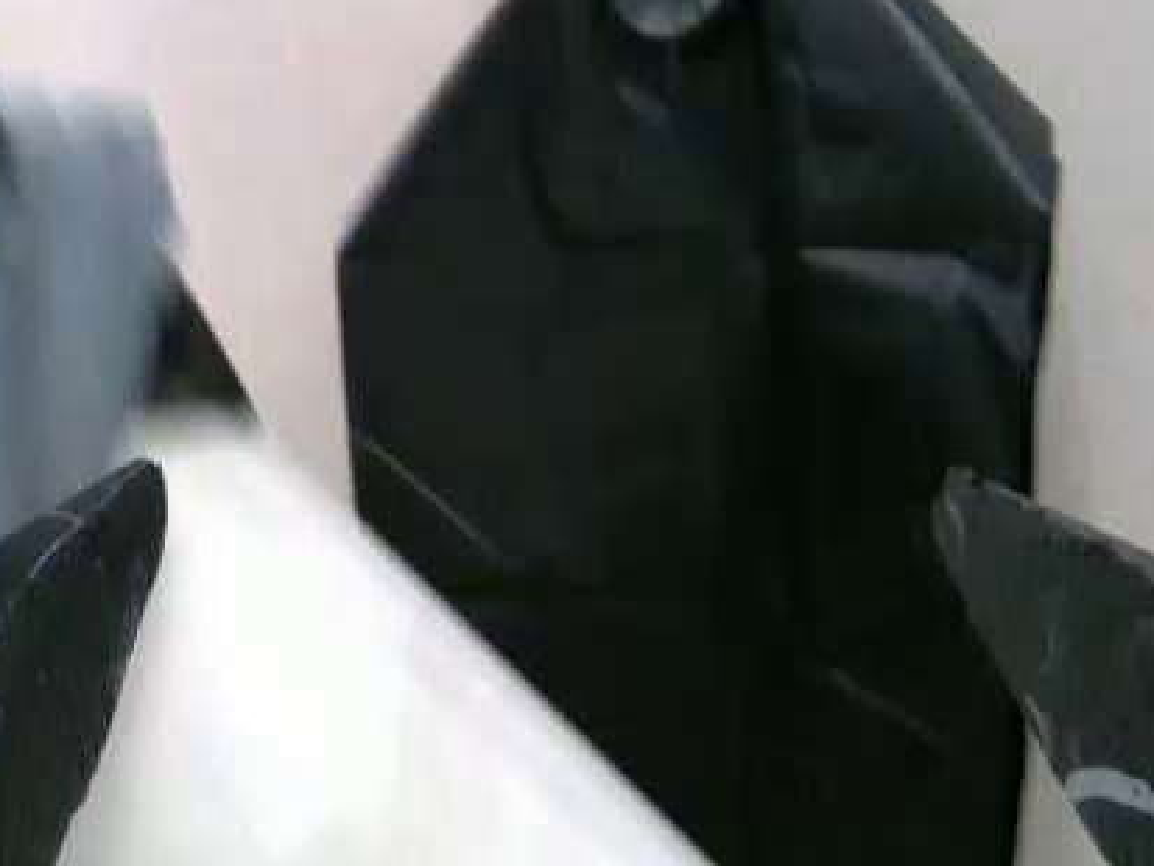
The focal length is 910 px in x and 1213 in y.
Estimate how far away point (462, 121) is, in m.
0.397
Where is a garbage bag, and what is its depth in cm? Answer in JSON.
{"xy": [697, 263], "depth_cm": 37.1}
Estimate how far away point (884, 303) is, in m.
0.292
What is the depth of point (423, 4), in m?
0.449
